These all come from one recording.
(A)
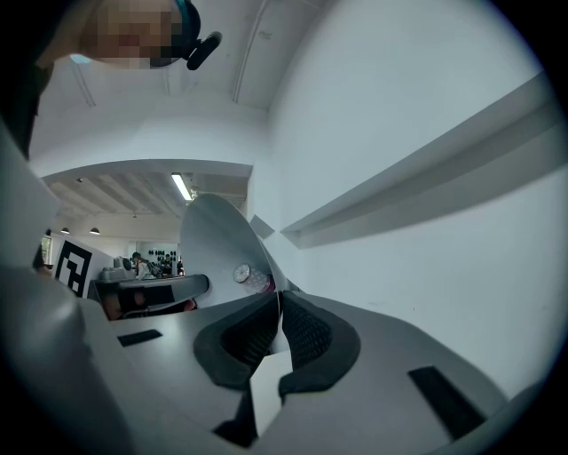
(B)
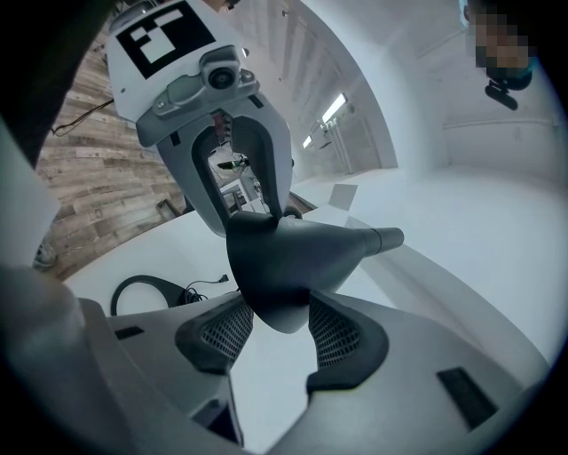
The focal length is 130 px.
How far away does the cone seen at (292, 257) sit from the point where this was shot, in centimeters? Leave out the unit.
11
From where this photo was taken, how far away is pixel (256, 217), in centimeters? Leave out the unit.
12
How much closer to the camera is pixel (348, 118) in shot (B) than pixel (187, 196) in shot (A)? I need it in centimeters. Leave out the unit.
70
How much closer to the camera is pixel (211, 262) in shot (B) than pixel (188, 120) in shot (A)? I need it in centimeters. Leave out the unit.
59
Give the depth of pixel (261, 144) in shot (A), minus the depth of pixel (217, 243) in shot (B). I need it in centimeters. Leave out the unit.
80
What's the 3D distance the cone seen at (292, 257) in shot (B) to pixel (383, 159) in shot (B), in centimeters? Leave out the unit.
148
